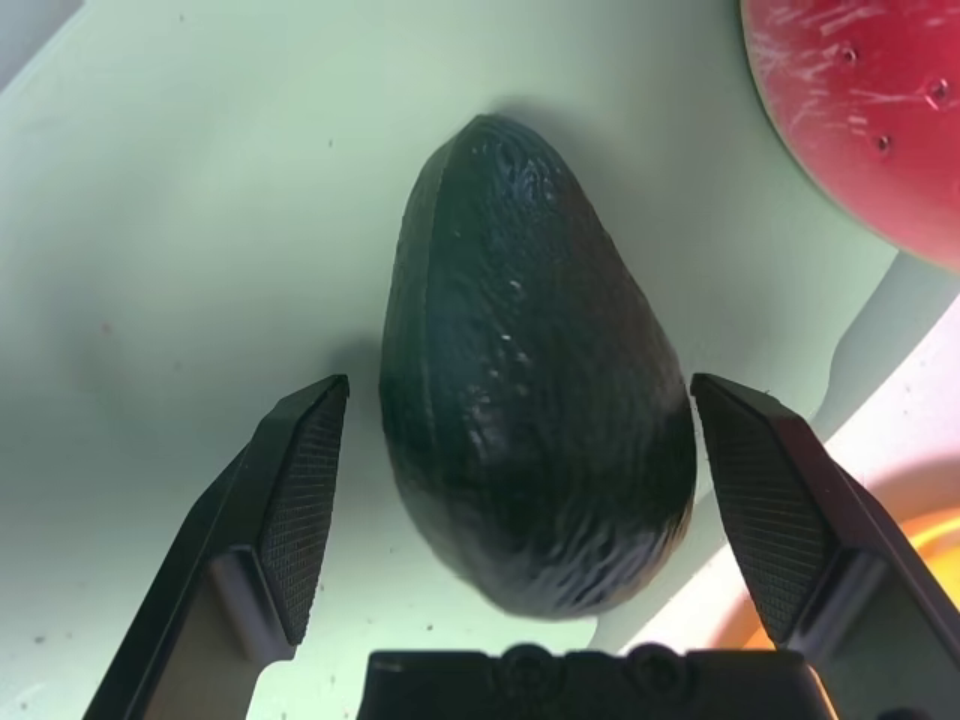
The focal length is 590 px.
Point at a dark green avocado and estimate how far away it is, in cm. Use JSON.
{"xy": [537, 419], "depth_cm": 10.1}
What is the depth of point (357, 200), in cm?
12.7
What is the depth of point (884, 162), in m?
0.120
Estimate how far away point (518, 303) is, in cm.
10.0
